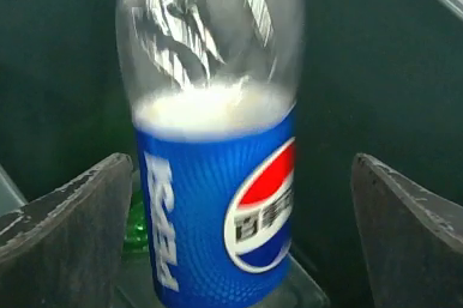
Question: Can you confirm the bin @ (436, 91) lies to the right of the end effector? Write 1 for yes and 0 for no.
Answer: 1

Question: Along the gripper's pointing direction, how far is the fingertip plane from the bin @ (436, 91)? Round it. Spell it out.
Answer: fourteen centimetres

